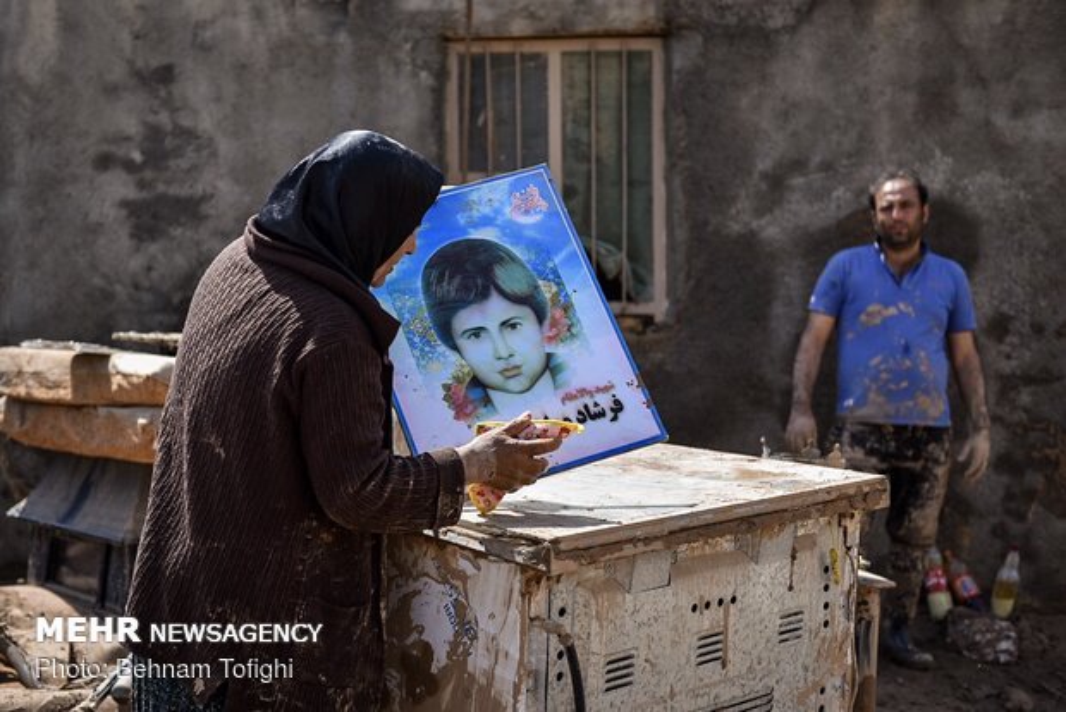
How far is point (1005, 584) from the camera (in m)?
5.902
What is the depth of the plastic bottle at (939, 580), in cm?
584.0
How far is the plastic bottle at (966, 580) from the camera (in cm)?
593.2
